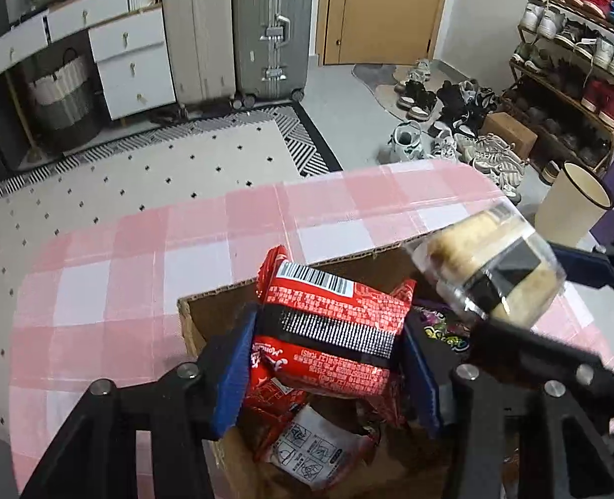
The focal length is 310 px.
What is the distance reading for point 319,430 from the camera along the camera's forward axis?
0.635 feet

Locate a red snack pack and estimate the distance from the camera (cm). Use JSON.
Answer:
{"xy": [333, 319], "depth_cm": 10.8}

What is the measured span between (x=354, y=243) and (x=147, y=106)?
1.40 m

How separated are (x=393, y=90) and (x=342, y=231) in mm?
1605

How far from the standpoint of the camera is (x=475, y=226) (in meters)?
0.13

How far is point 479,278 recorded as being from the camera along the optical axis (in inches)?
4.33

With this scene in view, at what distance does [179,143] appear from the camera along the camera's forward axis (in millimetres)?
1206

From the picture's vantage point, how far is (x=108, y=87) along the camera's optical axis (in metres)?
1.07

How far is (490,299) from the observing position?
0.348ft

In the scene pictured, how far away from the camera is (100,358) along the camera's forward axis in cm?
24.1

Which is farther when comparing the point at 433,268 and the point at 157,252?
the point at 157,252

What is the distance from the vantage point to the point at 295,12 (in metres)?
1.07

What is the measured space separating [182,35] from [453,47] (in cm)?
187.5

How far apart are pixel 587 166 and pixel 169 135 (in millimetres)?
1887

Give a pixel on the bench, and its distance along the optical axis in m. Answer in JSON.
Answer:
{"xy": [112, 279], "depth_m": 0.296}

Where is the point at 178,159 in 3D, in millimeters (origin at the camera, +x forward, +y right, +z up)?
(1137, -524, 355)

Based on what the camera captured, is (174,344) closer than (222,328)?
No

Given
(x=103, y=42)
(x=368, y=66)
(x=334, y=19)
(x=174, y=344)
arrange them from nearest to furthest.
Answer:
(x=174, y=344), (x=103, y=42), (x=334, y=19), (x=368, y=66)

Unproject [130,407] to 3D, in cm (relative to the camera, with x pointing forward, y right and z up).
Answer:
(6.6, -4.8, -4.3)
